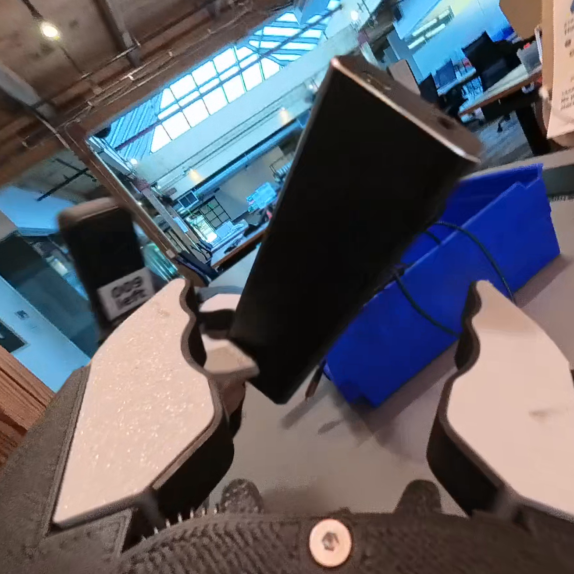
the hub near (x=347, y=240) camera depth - 12 centimetres
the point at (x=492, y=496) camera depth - 6 centimetres
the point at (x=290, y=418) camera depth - 43 centimetres
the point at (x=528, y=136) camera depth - 214 centimetres
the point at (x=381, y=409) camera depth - 33 centimetres
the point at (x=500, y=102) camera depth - 190 centimetres
